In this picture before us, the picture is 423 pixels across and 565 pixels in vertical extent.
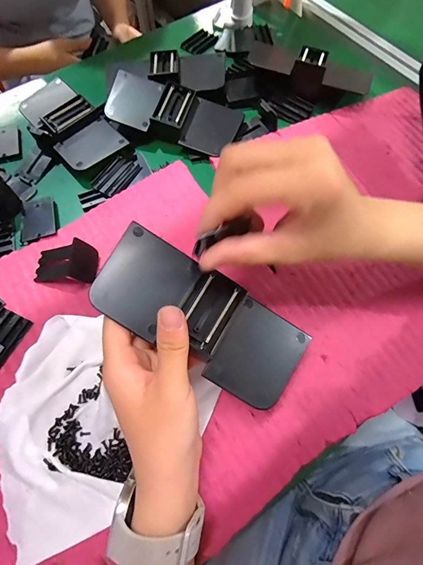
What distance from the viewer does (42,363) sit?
10.96 inches

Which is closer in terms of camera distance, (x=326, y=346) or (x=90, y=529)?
(x=90, y=529)

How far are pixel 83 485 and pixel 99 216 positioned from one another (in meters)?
0.25

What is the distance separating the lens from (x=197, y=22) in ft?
1.68

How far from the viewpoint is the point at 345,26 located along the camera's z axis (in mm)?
505

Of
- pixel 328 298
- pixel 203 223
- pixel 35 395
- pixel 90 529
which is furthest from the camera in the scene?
pixel 328 298

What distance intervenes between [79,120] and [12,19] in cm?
45.5

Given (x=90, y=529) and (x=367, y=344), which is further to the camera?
(x=367, y=344)

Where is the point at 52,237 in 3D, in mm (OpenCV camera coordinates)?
(-170, -48, 345)

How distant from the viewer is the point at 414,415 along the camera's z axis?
0.85 m

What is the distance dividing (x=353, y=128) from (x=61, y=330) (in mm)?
416

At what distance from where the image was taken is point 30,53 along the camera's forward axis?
1.848 ft

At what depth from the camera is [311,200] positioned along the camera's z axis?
16.8 cm

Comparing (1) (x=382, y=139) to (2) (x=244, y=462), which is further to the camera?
(1) (x=382, y=139)

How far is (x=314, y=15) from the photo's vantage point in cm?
52.3

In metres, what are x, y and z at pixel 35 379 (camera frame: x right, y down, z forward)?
(-0.150, 0.083, 0.273)

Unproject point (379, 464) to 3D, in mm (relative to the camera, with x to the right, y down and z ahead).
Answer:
(199, 215, 381)

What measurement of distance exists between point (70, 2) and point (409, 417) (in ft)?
4.04

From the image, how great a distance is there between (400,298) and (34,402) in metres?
0.34

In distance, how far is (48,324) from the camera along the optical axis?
0.30 m

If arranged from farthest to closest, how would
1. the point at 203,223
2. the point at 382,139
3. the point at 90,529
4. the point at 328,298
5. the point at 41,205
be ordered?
1. the point at 382,139
2. the point at 41,205
3. the point at 328,298
4. the point at 90,529
5. the point at 203,223

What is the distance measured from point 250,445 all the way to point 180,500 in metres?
0.09

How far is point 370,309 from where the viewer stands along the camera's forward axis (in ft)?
1.02
